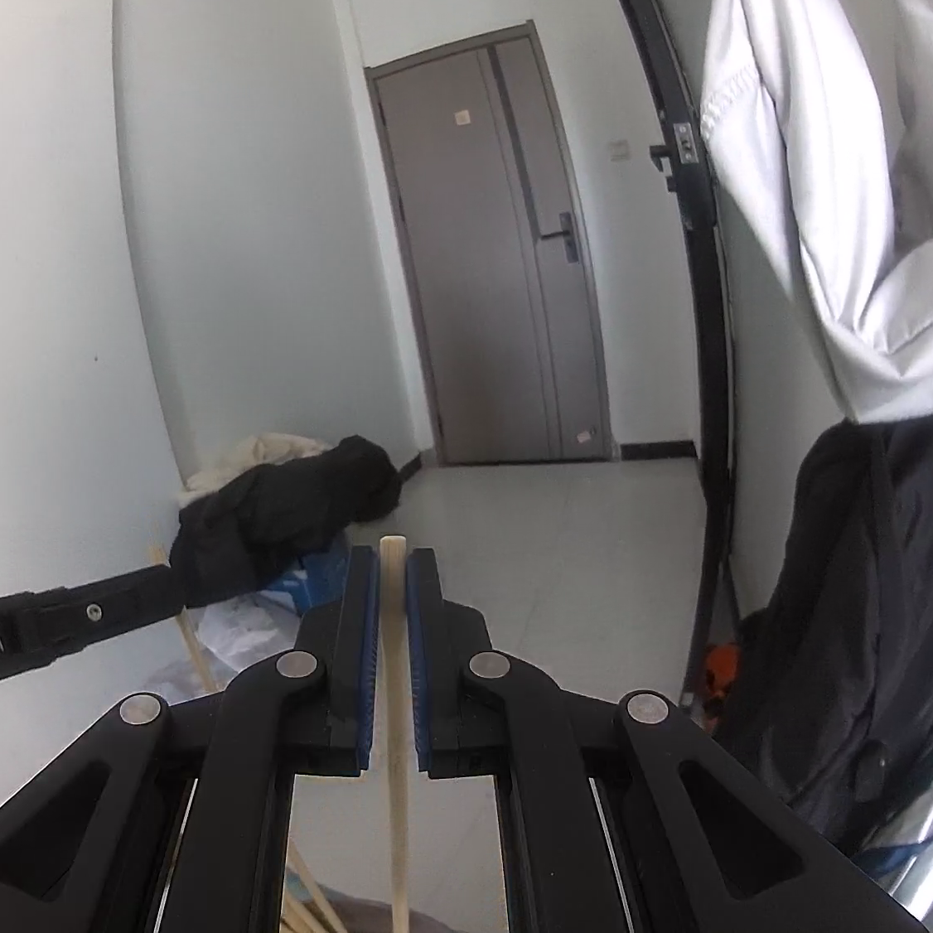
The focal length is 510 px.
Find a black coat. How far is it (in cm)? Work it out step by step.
Position in the image: (244, 534)
Opposite edges: (251, 468), (302, 555)
Apparent size = √((302 − 251)² + (555 − 468)²) = 101 px
True size ≈ 21.7 cm
Depth = focal length × true size / apparent size = 510 × 21.7 / 101 = 109.6 cm
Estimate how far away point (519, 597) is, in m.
1.34
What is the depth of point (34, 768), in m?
0.69
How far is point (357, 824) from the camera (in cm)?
70.8
